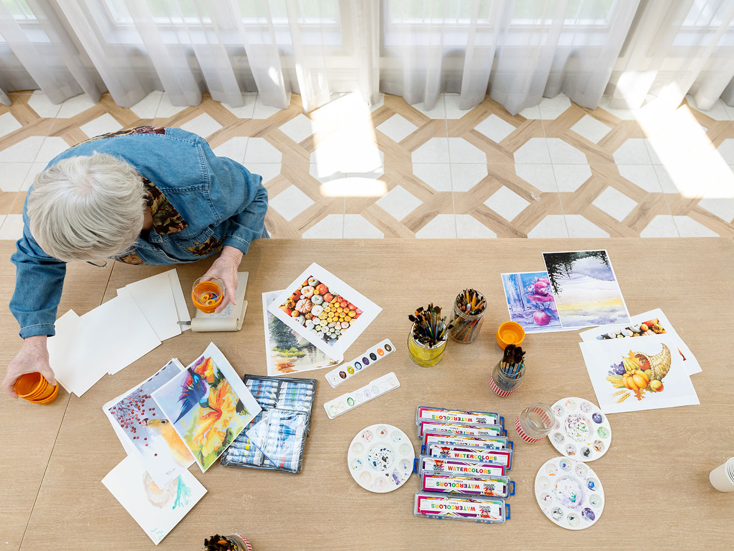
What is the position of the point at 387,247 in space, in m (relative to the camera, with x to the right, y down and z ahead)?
(0.07, -0.08, 1.53)

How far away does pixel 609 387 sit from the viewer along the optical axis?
1.27 metres

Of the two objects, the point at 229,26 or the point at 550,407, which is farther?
the point at 229,26

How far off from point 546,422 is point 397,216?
1524mm

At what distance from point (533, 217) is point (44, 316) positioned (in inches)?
82.0

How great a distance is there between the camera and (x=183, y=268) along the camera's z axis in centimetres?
154

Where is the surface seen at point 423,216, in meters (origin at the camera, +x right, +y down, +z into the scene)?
(0.29, -0.29, 2.53)

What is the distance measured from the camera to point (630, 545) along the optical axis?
1.07 metres

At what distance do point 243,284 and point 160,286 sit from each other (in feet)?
0.81

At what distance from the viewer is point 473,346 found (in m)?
1.36

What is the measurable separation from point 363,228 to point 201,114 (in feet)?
4.14

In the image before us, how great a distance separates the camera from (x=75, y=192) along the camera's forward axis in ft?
3.74

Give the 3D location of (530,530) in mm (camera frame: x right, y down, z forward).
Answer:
(382, 595, 1103)

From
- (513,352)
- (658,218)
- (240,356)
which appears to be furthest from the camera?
(658,218)

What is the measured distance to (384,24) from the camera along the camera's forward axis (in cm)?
268

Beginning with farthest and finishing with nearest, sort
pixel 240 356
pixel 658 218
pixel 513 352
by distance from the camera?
pixel 658 218, pixel 240 356, pixel 513 352

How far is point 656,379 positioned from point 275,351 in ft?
3.41

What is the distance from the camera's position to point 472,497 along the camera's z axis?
45.4 inches

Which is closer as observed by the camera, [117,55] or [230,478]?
[230,478]

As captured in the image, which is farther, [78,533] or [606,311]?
[606,311]

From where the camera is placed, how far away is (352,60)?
284 cm

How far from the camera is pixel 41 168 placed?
2.84 metres

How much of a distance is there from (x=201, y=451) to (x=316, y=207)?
1558 millimetres
